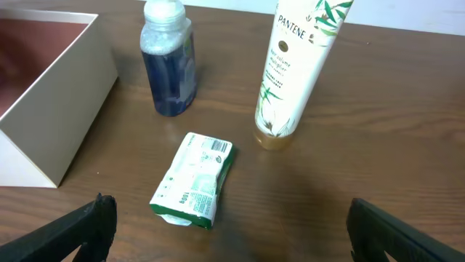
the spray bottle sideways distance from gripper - Left: 6.6 cm.
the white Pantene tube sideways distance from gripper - Right: 5.4 cm.
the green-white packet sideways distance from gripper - Left: 3.3 cm.
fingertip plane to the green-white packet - 10.0 cm.
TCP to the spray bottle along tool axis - 18.2 cm.
